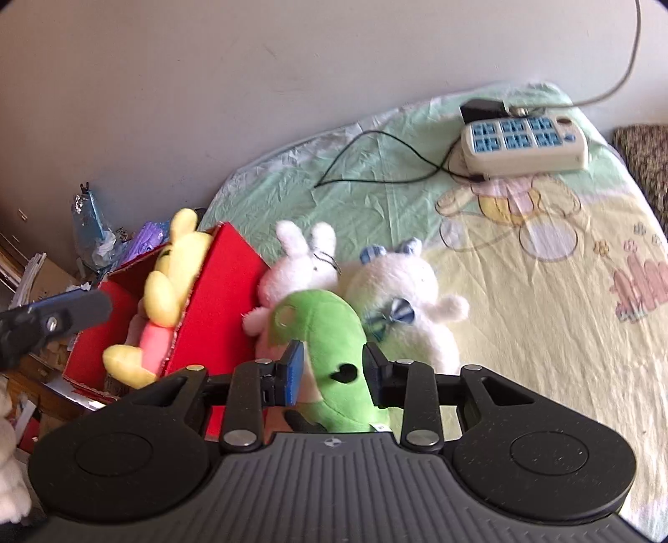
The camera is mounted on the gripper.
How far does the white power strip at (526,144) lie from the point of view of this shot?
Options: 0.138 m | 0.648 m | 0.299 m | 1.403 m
0.299 m
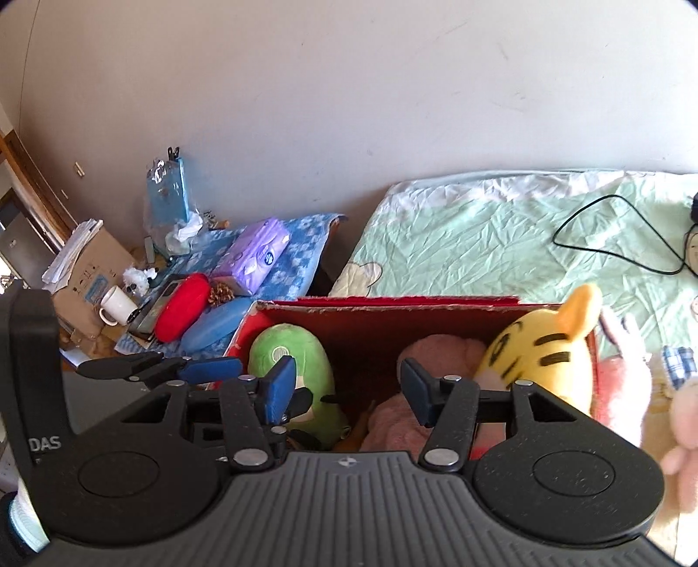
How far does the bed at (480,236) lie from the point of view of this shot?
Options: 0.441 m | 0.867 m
0.441 m
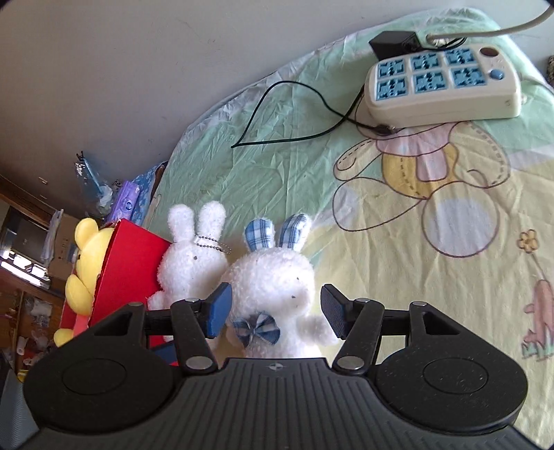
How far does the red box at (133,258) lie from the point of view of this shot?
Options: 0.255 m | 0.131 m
0.255 m
